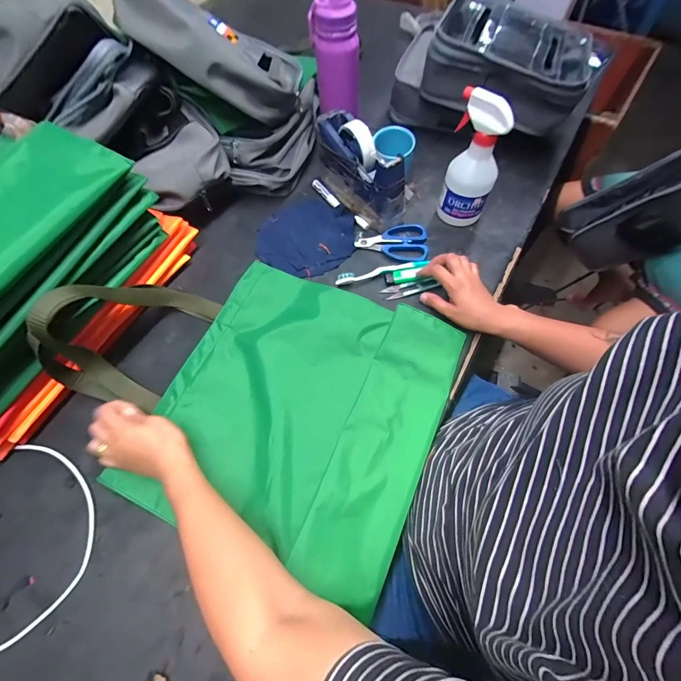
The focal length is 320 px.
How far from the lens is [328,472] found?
14.82 inches

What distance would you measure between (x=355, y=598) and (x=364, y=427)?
17.2 centimetres

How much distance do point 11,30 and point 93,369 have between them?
520 millimetres

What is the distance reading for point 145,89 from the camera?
0.507m

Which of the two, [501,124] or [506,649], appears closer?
[506,649]

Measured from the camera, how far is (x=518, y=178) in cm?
62.4

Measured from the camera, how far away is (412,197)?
61.5 cm

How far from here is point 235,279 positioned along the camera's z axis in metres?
0.559

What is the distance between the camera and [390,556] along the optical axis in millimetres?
351

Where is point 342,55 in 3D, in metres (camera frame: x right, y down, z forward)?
(0.003, -0.509, 0.564)

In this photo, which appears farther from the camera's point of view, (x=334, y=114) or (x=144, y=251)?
(x=334, y=114)

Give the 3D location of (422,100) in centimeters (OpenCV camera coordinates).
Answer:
(16.0, -46.8, 61.6)

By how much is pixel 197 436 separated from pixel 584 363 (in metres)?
0.516

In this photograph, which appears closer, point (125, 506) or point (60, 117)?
point (125, 506)

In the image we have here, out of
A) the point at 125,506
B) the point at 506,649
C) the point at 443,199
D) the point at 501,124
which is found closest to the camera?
the point at 506,649

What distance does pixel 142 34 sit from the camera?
1.559 ft

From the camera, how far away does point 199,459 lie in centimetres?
41.0

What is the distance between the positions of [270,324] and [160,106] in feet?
1.427

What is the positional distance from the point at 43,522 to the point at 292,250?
0.502 metres

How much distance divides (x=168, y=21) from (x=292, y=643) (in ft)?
2.482

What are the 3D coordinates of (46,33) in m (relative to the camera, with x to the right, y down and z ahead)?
(-0.444, -0.464, 0.477)

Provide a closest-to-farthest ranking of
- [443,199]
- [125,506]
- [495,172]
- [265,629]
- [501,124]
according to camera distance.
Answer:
[265,629]
[125,506]
[501,124]
[495,172]
[443,199]

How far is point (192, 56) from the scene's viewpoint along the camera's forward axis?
490mm
